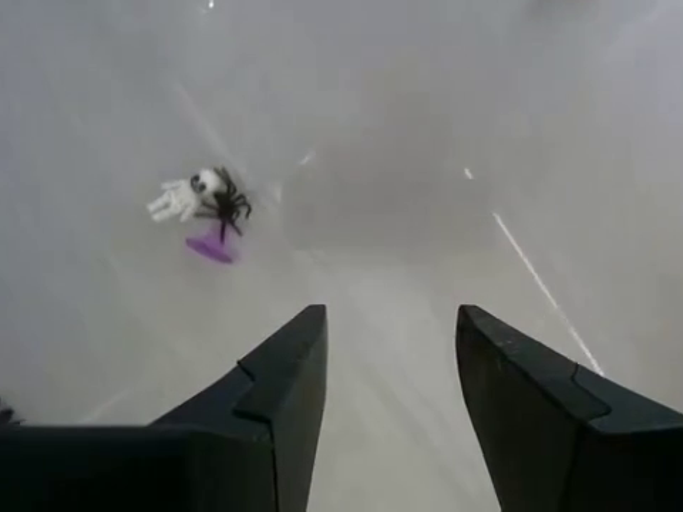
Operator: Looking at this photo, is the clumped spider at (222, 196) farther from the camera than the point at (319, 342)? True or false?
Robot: True
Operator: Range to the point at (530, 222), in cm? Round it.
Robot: Its depth is about 21 centimeters.
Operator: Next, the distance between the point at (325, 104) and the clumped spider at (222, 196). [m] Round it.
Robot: Around 0.06 meters.
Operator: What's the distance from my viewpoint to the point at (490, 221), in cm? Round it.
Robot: Roughly 22 centimeters from the viewpoint.
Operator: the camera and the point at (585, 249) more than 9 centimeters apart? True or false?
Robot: True
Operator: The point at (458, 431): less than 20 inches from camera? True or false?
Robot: True
